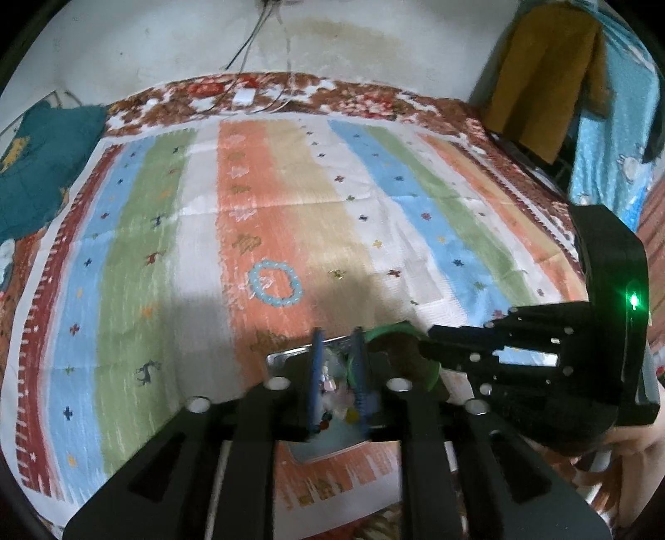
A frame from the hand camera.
Query: What's the distance to pixel (210, 320) from the camera position (cm)?
Result: 26.1 cm
Query: What's the distance to pixel (340, 165) from the camera position (cm)?
Result: 52.8 cm
Query: What's the distance to pixel (402, 234) from the camera position (cm)?
Result: 41.5 cm
Query: What's the distance to pixel (160, 387) from the camera position (cm)?
Result: 19.6 cm
Query: What's the distance to pixel (312, 139) from the camera position (cm)?
Result: 58.8 cm
Query: What's the distance to pixel (157, 361) from the camera position (cm)?
Result: 21.3 cm
Query: What distance separates pixel (137, 335) from the camera (cm)?
Result: 22.2 cm
